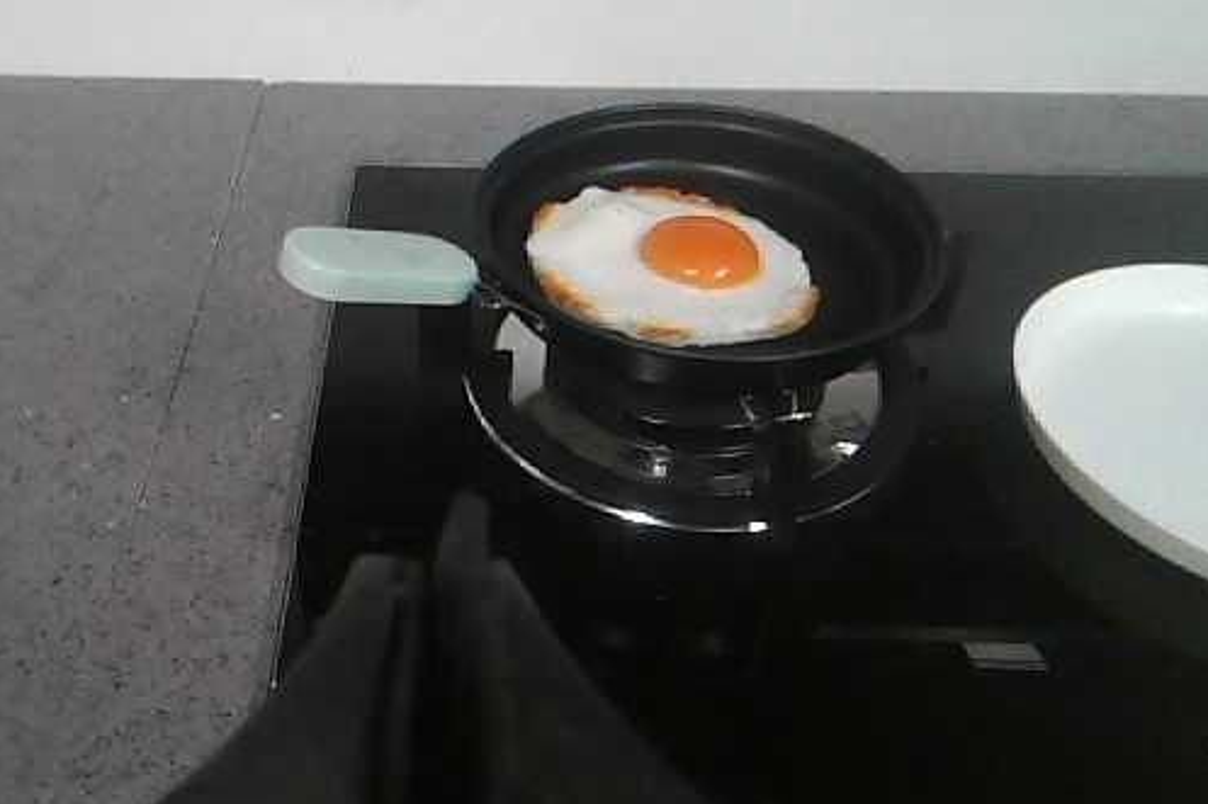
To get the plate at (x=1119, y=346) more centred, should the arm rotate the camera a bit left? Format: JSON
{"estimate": "no"}
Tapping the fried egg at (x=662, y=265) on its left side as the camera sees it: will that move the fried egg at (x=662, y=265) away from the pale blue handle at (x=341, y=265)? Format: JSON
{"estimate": "yes"}
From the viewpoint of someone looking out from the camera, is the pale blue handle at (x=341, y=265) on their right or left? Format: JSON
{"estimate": "left"}
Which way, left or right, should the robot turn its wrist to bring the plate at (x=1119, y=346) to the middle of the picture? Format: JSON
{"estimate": "right"}
